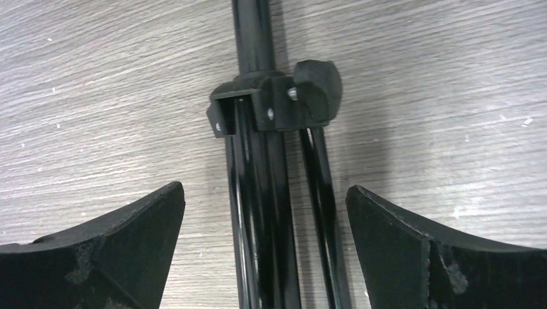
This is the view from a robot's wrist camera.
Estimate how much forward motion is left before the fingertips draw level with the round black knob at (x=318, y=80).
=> 0.3 inches
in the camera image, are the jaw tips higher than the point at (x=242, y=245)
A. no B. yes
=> B
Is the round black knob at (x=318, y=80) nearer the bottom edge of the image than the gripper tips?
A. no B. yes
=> A
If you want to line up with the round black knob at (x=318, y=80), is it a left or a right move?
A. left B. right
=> B
